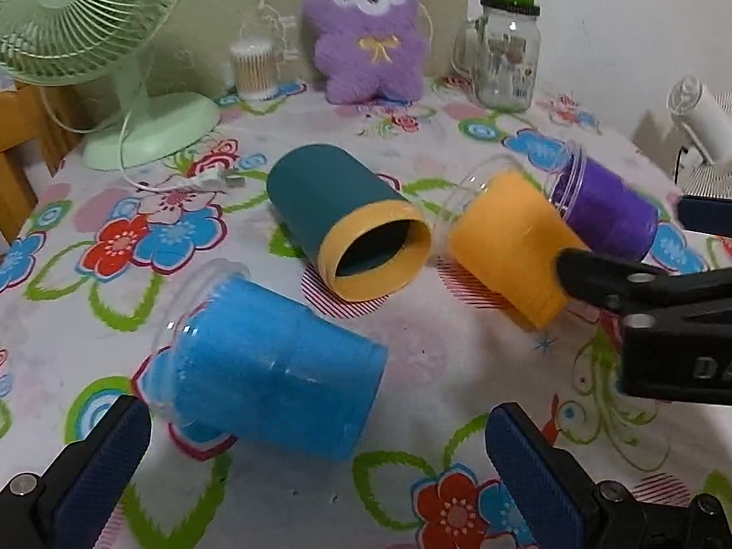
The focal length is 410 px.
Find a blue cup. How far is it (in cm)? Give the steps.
Pixel: (273, 384)
Endpoints: (171, 336), (363, 429)
Apparent span = √((363 − 171)² + (429 − 336)²) = 213 px
True span ≈ 7.9 cm
Distance = focal length × true span / apparent span = 410 × 7.9 / 213 = 15.2 cm
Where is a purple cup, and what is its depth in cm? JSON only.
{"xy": [608, 213], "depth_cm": 21.0}
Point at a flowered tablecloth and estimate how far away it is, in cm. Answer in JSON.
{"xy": [246, 548], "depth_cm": 14.5}
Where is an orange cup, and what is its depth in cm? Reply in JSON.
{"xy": [516, 246], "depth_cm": 19.2}
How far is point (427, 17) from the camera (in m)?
0.462
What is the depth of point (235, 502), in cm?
16.0
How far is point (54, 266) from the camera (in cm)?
28.4
